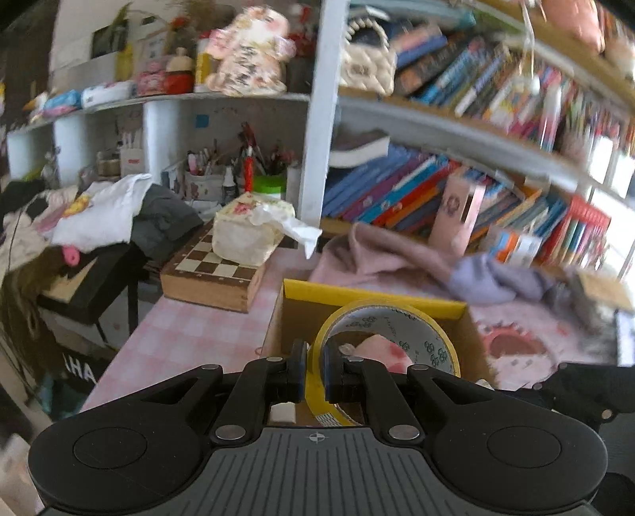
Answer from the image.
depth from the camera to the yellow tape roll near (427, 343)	15.1 cm
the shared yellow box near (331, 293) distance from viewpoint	30.9 cm
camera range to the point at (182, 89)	49.5 cm
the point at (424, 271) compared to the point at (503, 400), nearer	the point at (503, 400)
